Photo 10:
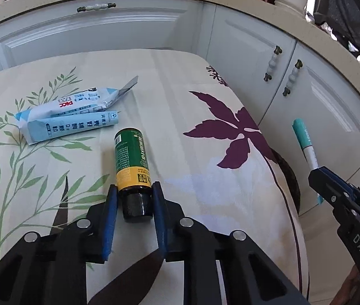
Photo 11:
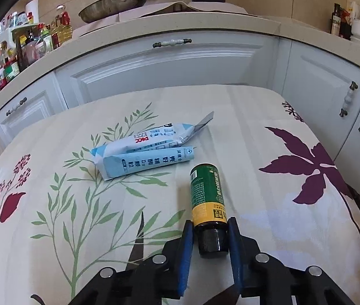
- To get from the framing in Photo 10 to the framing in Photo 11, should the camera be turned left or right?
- Left.
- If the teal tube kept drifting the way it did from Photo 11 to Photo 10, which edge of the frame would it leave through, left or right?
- Left.
